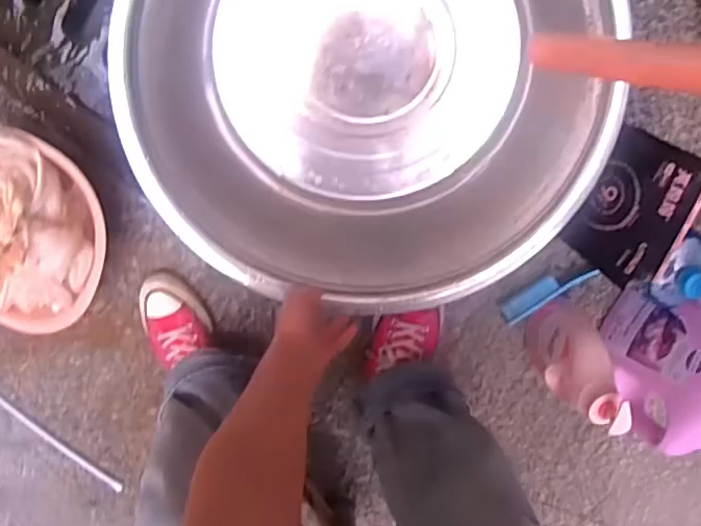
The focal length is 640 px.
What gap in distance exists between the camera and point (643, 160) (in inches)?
27.15

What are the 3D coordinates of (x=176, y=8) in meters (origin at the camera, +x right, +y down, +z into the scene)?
(-0.201, -0.270, 0.652)

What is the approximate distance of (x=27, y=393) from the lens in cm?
95.9

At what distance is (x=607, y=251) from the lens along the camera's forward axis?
2.389 feet

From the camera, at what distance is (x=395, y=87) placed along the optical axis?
0.801m

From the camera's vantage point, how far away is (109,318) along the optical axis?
3.016 feet

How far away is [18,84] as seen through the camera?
77.7 cm

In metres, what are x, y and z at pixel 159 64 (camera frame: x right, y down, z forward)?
(-0.219, -0.211, 0.670)

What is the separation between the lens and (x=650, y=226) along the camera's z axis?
0.684 m

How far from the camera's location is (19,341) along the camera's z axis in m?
0.939

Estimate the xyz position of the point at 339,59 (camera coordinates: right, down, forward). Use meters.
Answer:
(-0.019, -0.256, 0.787)

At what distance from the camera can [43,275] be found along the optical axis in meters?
0.731
